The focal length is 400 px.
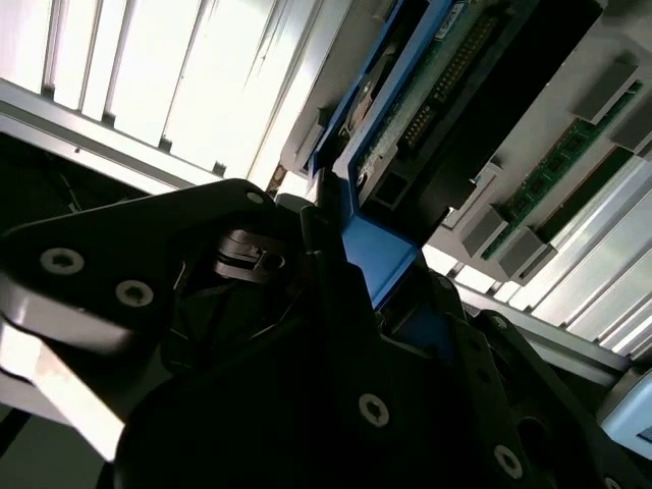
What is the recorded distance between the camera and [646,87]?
0.801 feet

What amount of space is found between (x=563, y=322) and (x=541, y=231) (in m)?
0.111

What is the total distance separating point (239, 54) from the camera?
250 millimetres

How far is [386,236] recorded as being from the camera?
0.390 feet

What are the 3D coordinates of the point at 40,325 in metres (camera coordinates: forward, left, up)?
(0.063, 0.045, -0.013)

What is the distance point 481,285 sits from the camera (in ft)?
1.092

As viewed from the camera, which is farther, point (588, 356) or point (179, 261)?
point (588, 356)

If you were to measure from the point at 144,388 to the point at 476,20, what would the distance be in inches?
4.63

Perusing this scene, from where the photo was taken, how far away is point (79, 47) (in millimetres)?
249

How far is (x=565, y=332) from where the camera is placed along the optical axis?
35.7cm

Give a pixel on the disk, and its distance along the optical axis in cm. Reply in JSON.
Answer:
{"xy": [428, 112], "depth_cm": 11.3}

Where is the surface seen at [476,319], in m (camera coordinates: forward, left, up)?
(0.122, -0.046, -0.023)

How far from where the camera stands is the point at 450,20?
0.124m

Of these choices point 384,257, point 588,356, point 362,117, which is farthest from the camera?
point 588,356

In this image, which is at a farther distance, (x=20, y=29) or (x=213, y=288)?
(x=20, y=29)

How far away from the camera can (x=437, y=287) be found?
0.120m

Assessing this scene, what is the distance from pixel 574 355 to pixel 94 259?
1.380 feet

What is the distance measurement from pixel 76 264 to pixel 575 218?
0.329 metres
